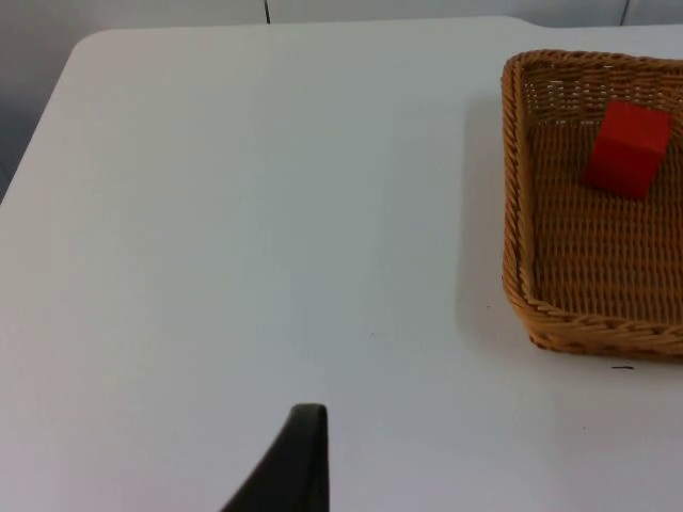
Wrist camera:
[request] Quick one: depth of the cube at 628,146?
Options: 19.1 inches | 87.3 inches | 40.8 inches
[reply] 19.1 inches
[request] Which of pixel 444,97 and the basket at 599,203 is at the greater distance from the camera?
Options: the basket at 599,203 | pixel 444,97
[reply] pixel 444,97
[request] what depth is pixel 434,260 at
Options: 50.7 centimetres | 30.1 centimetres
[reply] 50.7 centimetres
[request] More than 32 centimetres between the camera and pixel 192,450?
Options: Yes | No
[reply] Yes
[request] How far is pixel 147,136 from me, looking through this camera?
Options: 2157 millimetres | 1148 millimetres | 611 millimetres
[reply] 611 millimetres
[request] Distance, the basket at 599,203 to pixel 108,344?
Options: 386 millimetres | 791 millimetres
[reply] 386 millimetres
